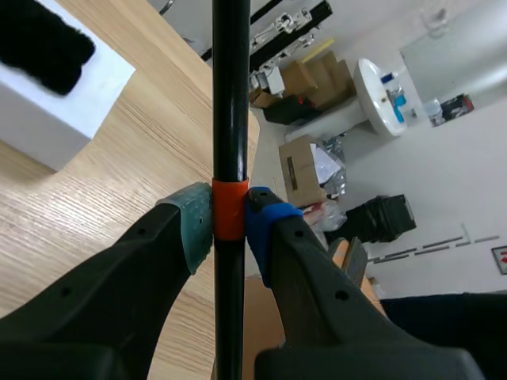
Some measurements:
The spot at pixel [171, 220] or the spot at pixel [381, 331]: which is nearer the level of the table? the spot at pixel [171, 220]
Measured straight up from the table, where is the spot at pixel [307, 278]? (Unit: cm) roughly 28.6cm
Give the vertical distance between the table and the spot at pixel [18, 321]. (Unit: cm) roughly 25.1cm
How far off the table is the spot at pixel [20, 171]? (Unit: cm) roughly 0.0cm
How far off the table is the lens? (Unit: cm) roughly 32.1cm
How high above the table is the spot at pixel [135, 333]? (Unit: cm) roughly 24.5cm
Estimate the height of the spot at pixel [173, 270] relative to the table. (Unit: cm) roughly 24.5cm
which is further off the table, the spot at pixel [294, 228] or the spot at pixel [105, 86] the spot at pixel [294, 228]
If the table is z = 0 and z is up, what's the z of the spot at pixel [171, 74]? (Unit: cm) roughly 0.0cm
